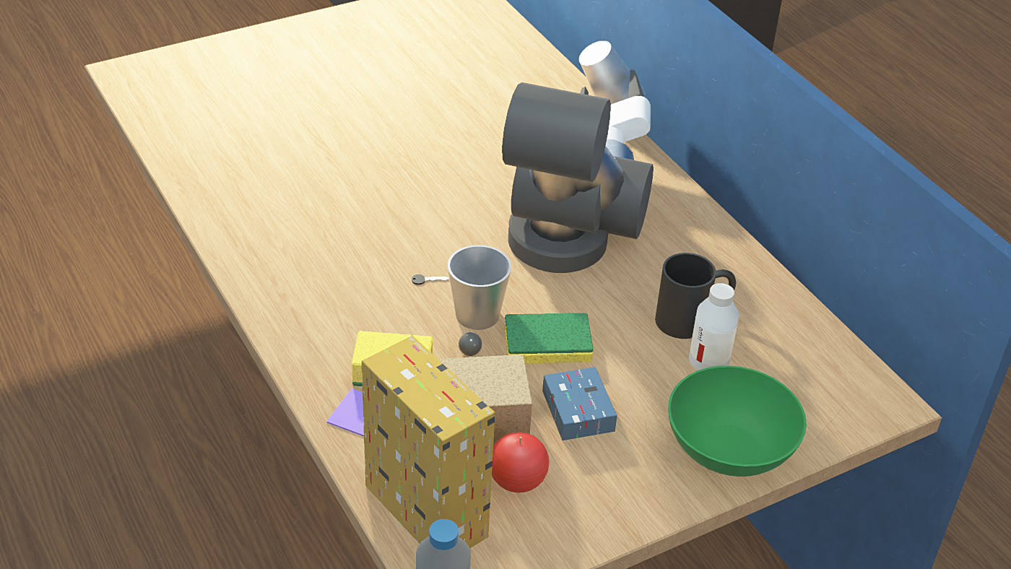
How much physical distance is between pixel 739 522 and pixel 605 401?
77.8 centimetres

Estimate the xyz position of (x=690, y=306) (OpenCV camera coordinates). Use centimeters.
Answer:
(23.8, 2.8, 185.7)

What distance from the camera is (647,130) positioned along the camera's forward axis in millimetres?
2082

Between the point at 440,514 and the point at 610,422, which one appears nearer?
the point at 440,514

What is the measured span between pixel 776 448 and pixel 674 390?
0.466 ft

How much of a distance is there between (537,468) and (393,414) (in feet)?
0.680

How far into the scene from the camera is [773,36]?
3.518 metres

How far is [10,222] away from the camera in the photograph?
2955mm

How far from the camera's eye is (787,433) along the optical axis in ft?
5.704

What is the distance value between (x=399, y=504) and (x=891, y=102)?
2.190 metres

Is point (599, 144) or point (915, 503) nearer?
point (599, 144)

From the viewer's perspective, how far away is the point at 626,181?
1961 mm

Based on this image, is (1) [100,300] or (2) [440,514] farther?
(1) [100,300]

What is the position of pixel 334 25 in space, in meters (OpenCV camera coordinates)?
(-0.290, -0.440, 2.444)

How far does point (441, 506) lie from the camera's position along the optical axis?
5.025 feet

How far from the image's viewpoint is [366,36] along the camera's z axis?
2.422m

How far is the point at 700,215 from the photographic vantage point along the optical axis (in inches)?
82.44

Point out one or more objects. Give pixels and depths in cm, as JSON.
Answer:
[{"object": "box", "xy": [579, 404], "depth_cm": 175.6}, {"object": "key", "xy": [422, 279], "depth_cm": 195.9}]
